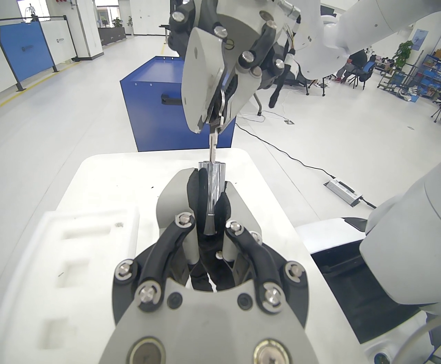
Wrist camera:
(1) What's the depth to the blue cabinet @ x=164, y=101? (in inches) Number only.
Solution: 21.8
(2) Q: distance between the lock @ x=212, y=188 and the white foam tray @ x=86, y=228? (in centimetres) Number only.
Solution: 37.6
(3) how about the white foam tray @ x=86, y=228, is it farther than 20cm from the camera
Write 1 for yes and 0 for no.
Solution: 1
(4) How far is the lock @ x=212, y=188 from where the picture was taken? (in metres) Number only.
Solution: 0.110
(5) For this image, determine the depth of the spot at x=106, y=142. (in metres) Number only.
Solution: 1.677
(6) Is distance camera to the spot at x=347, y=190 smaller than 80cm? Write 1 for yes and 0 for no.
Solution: 0
